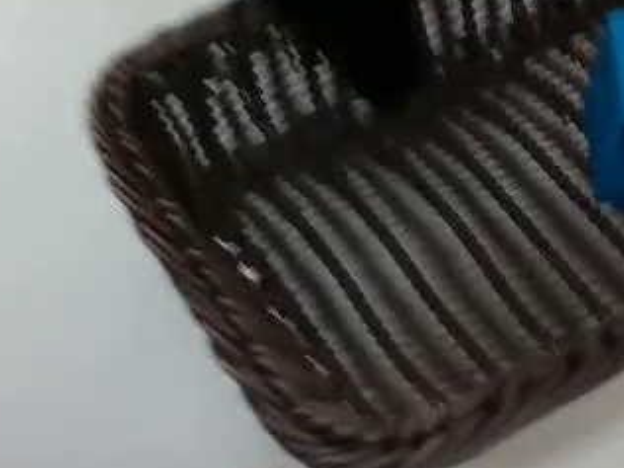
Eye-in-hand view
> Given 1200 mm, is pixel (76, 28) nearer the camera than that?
Yes.
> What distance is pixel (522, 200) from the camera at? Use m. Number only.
0.581
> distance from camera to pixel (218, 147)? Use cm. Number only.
55.8
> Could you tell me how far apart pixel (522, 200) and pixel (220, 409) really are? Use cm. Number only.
17.5
